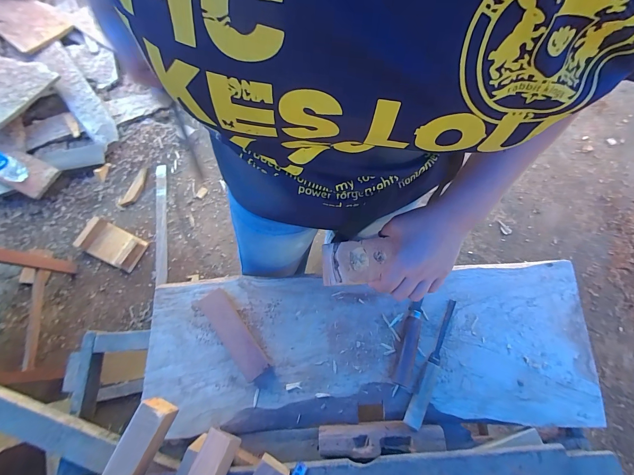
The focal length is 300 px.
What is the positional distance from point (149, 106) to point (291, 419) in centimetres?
173.1

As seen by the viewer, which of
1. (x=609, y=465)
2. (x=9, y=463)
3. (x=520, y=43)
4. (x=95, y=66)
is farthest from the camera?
(x=95, y=66)

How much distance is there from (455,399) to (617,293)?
1273 millimetres

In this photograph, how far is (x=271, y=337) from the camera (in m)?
0.607

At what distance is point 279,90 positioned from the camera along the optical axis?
16.1cm

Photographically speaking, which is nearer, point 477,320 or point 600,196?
point 477,320

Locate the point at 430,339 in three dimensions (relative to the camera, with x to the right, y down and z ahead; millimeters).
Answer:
(223, 200, 598)

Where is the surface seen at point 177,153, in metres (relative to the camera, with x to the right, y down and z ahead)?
(-0.711, -0.429, 1.557)

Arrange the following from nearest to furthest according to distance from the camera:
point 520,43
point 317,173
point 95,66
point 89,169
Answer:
point 520,43, point 317,173, point 89,169, point 95,66

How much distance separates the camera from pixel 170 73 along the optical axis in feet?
0.552

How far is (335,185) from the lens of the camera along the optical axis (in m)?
0.294

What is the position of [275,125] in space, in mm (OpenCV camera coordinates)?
(-25, -67, 182)

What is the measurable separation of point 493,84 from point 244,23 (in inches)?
4.78

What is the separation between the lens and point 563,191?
4.761 ft

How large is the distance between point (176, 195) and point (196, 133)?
1.148 ft

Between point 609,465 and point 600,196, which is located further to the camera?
point 600,196

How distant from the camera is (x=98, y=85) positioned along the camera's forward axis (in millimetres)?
1668

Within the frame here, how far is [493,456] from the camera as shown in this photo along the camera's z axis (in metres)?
0.496

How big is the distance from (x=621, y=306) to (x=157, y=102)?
2408 millimetres

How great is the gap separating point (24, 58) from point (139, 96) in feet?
2.087

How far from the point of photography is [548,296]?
62.1cm

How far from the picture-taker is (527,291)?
24.59 inches

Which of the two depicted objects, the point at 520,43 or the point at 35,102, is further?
the point at 35,102
